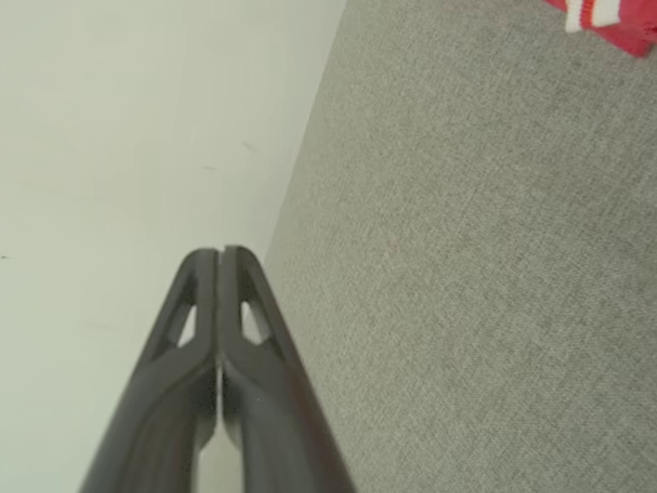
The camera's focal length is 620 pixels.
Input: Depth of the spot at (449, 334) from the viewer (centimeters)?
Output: The depth is 26.1 centimeters.
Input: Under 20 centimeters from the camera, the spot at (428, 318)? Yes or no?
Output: No
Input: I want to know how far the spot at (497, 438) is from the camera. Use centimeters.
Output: 22.5 centimeters.
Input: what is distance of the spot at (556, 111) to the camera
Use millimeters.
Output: Roughly 229 millimeters.
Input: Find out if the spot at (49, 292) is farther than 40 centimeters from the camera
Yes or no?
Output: Yes
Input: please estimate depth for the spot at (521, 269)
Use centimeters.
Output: Roughly 22.9 centimeters from the viewpoint.
